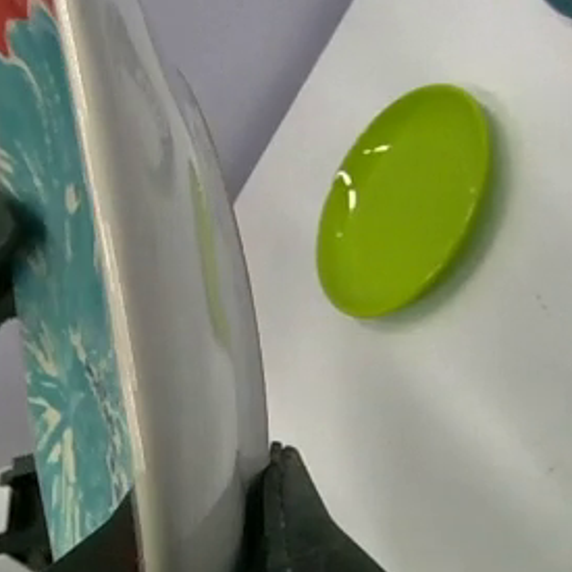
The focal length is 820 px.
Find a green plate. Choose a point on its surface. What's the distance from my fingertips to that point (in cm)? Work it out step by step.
Where the fingertips would meet: pixel (235, 461), depth ≈ 14.9 cm
Green plate: pixel (406, 202), depth ≈ 50.2 cm
Forward = object depth - fingertip depth = 50.2 - 14.9 = 35.3 cm
Right of the fingertips ≈ 9.2 cm
Down from the fingertips ≈ -11.2 cm
Straight-line distance = √(forward² + right² + down²) = √(35.3² + 9.2² + (-11.2)²) = 38.2 cm
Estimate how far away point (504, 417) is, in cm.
40.1
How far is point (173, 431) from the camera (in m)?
0.094
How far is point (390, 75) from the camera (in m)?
0.567
